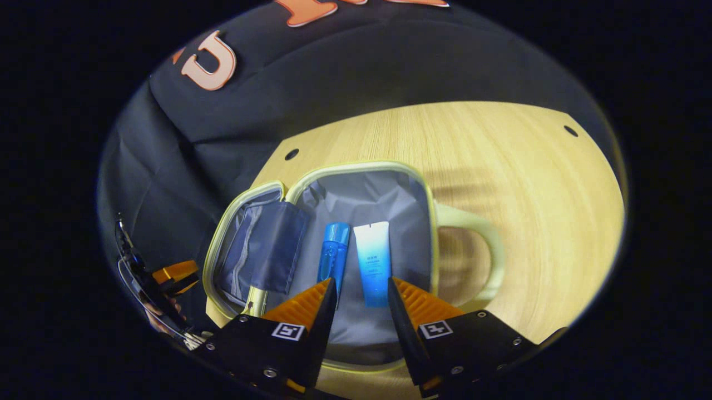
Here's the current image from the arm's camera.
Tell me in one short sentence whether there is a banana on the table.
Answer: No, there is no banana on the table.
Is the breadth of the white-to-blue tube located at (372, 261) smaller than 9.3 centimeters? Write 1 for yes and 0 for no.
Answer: 1
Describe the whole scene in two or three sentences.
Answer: An open pale yellow case with a grey lining sits on a light wooden table, holding a blue bottle and a white-to-blue tube. Black and orange gripper fingers reach in from the bottom of the view. Behind the table is dark fabric with orange and white letters on it.
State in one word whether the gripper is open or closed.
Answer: Open
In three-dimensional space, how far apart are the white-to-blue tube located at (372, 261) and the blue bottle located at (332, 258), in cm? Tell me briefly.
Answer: Around 5.2 centimeters.
